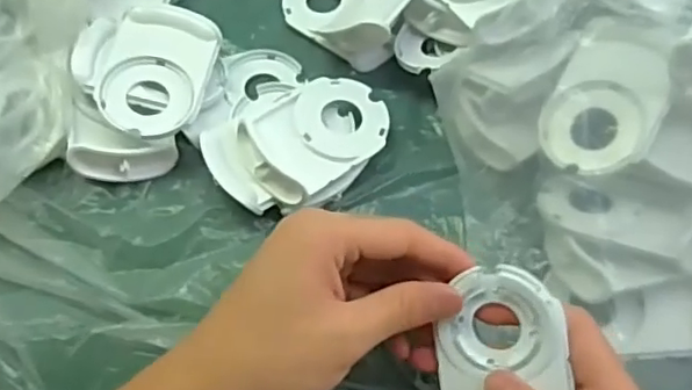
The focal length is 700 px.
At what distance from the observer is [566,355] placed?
29.3cm

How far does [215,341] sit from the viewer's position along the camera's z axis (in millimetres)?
277

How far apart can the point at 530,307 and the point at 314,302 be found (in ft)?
0.30

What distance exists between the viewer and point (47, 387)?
340 millimetres

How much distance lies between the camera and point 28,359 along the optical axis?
13.59 inches

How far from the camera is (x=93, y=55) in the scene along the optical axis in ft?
1.33

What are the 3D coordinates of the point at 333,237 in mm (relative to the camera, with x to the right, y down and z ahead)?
(-5, 17, 284)

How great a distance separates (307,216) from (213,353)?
0.216 feet

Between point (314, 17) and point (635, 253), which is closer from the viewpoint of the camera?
point (635, 253)

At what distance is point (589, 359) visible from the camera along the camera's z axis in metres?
0.29

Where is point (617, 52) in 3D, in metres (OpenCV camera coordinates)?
(0.142, -0.074, 0.367)

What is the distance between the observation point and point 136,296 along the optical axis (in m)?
0.37

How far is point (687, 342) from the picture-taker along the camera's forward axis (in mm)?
349

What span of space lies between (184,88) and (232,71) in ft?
0.13

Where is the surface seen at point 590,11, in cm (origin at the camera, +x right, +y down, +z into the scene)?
(12.0, -9.0, 34.4)

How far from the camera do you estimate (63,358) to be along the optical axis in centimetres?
33.6

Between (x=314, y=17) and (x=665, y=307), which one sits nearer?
(x=665, y=307)

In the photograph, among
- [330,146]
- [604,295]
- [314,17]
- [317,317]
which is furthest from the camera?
[314,17]

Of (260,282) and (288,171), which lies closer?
(260,282)

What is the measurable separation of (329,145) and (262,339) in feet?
0.47

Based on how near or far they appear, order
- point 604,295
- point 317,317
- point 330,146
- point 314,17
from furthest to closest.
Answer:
point 314,17 > point 330,146 > point 604,295 > point 317,317

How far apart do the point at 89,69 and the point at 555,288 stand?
28.6 centimetres

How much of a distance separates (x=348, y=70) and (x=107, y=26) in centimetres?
14.8
